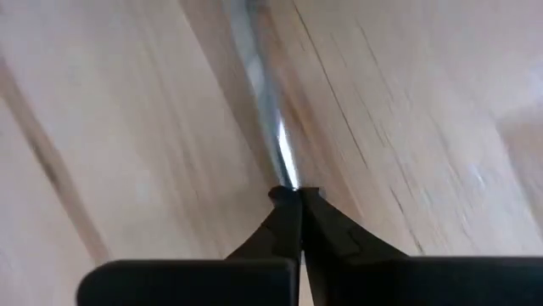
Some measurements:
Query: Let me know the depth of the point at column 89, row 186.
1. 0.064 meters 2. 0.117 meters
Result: 2.
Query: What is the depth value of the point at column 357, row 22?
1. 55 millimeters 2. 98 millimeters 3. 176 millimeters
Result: 2.
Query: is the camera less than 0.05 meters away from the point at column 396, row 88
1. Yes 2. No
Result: 2.
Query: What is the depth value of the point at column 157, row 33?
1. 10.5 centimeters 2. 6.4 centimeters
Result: 1.
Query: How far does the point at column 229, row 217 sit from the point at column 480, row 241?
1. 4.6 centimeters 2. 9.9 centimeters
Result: 2.
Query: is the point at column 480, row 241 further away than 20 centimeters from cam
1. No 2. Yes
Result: 1.
